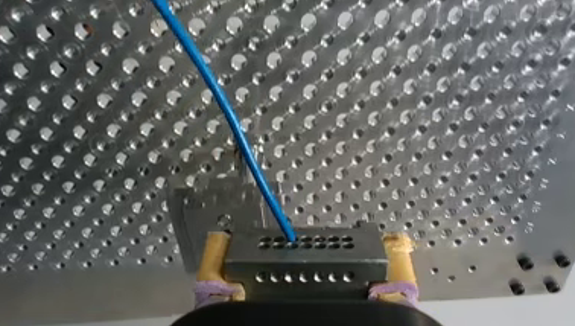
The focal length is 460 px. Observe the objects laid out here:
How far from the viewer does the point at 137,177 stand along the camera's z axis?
0.304 metres

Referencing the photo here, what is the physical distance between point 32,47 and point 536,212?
0.343 metres

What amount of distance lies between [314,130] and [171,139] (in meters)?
0.090

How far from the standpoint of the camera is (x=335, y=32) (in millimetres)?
254

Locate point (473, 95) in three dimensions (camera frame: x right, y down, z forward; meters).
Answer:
(0.113, -0.041, 0.277)

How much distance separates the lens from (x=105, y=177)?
0.993ft

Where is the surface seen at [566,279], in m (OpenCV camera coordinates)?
(0.232, 0.097, 0.371)

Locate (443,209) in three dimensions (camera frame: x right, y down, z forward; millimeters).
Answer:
(113, 34, 327)

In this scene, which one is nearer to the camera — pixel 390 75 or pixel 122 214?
pixel 390 75

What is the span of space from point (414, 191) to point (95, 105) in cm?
21.2

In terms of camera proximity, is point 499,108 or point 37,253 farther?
point 37,253

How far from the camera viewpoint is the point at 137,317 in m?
0.381

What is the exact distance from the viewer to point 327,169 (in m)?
0.305

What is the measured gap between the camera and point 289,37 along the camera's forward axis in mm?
257

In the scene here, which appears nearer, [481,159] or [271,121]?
[271,121]

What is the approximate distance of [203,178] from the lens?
0.306 meters

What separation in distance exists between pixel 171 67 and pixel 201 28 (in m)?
0.030

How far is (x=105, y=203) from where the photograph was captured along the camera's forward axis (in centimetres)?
31.5

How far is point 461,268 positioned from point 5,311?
1.211 feet

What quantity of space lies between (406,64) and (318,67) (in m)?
0.051

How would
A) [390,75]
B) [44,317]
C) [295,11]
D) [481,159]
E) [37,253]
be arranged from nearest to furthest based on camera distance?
[295,11]
[390,75]
[481,159]
[37,253]
[44,317]

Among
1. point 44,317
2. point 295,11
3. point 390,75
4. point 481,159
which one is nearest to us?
point 295,11

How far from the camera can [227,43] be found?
256 millimetres
